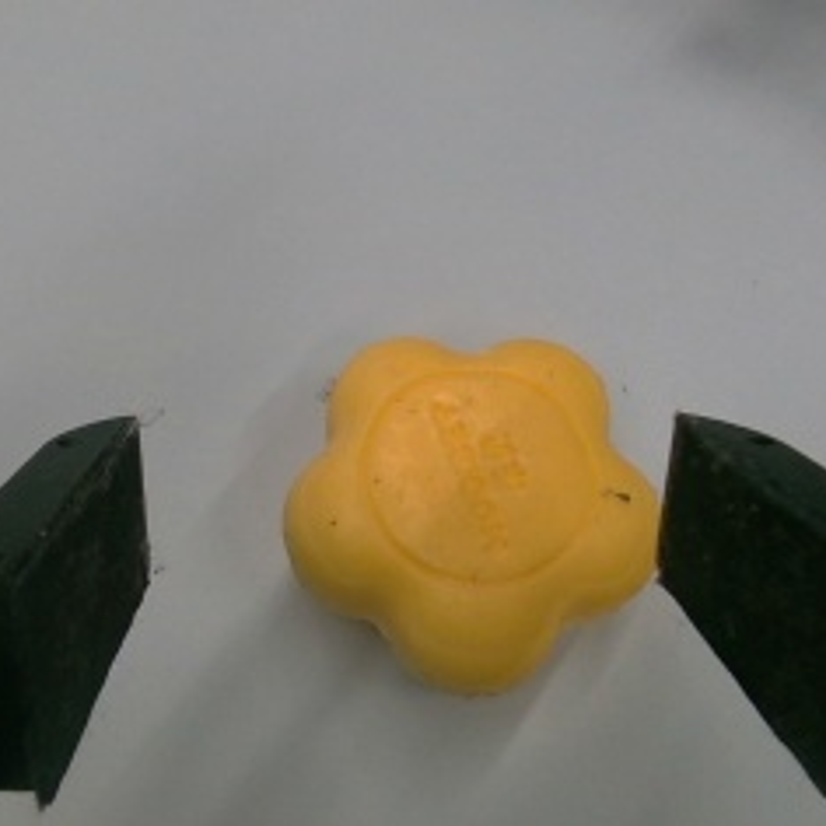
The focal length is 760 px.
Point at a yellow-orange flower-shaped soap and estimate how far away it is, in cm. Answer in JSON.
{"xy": [470, 509], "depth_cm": 12.4}
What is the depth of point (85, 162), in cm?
20.4
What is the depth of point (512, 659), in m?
0.120
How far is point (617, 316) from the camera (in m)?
0.179
